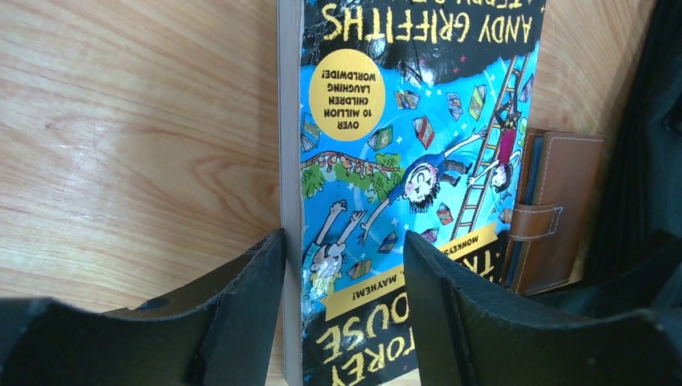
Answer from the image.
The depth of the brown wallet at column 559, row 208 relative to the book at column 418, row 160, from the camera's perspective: farther.
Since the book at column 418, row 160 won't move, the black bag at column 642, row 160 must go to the left in the image to meet it.
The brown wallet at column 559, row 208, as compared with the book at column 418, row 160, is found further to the right in the image.
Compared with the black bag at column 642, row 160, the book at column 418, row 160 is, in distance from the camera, closer.
